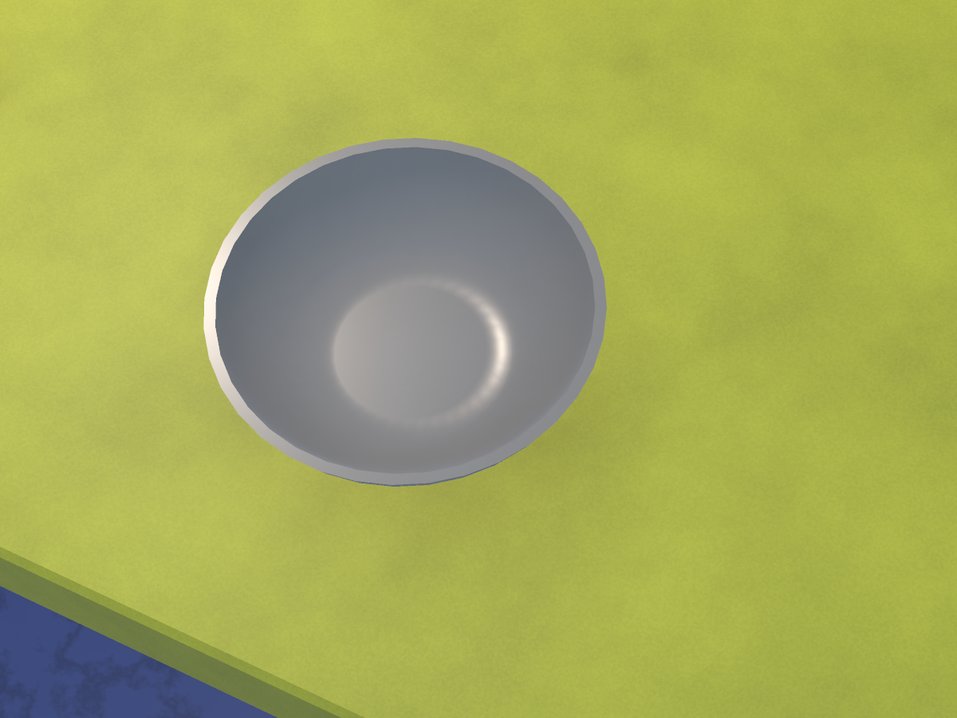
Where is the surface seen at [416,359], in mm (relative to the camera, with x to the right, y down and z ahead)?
(-16, 0, 541)

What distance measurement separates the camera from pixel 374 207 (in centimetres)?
55.3

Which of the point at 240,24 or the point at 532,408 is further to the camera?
the point at 240,24

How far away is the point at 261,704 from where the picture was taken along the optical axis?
20.58 inches

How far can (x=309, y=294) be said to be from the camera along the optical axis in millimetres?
548

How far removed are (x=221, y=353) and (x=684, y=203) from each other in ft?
0.461

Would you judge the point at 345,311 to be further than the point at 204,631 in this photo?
Yes

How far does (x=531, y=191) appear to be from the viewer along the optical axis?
1.766 feet

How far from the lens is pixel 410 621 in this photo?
0.509 meters

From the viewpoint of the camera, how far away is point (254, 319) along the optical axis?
53.5 centimetres

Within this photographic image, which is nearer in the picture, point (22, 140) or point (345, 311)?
point (345, 311)

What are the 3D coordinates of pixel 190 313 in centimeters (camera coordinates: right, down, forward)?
(-7.9, -1.3, 55.4)

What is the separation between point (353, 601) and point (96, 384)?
0.313 ft

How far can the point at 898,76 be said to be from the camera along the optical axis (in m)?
0.587

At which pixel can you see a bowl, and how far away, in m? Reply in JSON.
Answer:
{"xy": [404, 311], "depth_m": 0.548}

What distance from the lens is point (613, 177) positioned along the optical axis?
573mm

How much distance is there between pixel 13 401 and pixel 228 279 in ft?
0.225

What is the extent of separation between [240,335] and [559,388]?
0.278 feet
